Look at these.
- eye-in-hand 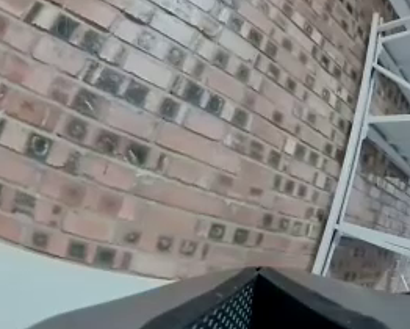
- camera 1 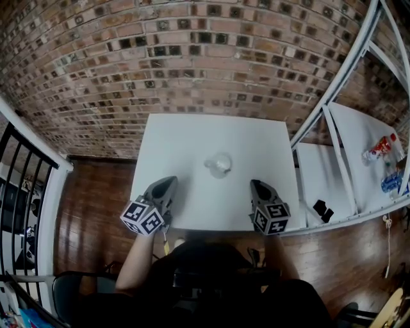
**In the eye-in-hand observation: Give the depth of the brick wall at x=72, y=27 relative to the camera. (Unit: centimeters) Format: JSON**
{"estimate_cm": 45.1}

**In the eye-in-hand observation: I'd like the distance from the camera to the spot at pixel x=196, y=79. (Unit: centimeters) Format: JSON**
{"estimate_cm": 57.0}

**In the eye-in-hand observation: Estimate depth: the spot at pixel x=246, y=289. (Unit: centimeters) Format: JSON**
{"estimate_cm": 9.4}

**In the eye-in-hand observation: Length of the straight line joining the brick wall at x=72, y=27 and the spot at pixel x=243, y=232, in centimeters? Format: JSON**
{"estimate_cm": 66.5}

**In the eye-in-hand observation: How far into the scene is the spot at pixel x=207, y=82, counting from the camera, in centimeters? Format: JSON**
{"estimate_cm": 58.2}

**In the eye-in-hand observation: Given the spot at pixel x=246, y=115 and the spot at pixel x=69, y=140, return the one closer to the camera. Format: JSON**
{"estimate": "spot at pixel x=69, y=140"}

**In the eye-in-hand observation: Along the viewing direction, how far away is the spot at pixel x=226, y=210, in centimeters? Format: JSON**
{"estimate_cm": 63.6}

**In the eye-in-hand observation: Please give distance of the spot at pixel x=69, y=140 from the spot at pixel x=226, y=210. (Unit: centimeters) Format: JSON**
{"estimate_cm": 41.0}

